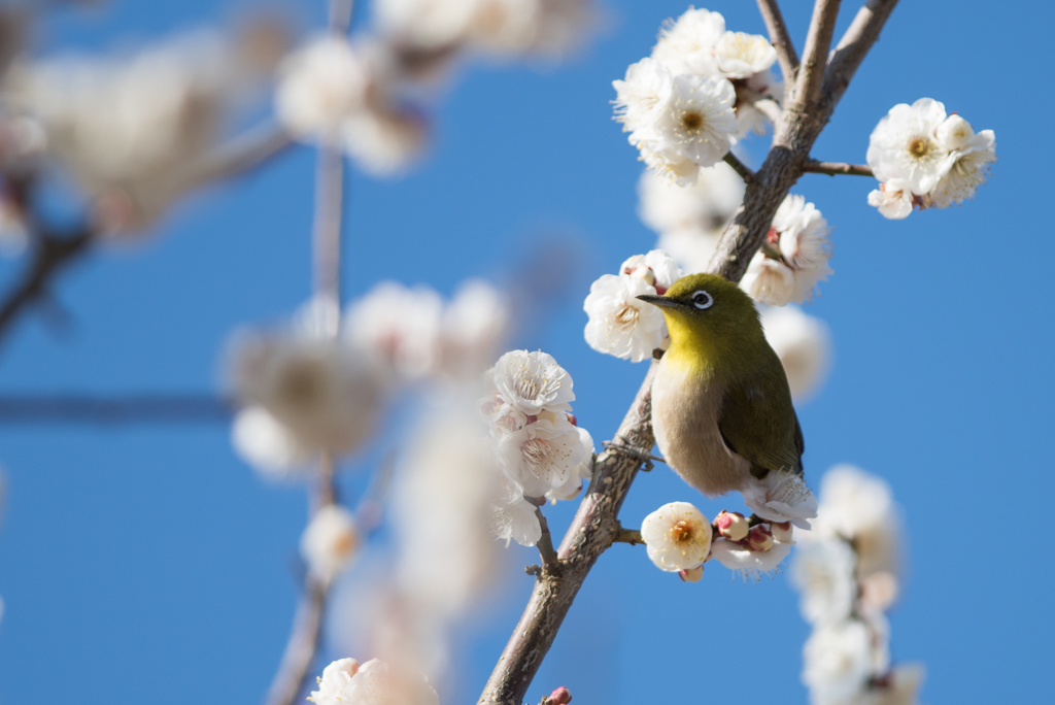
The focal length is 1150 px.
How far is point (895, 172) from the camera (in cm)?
39.5
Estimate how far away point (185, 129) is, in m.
0.224
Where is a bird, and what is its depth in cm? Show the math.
Location: (721, 391)
Endpoints: (694, 274), (743, 485)
Size in the image = √((743 - 694)² + (485 - 274)²) = 217 px
True size ≈ 7.3 cm
Distance from the camera = focal length · true size / size in the image = 1150 · 7.3 / 217 = 38.7 cm
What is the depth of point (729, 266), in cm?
39.3
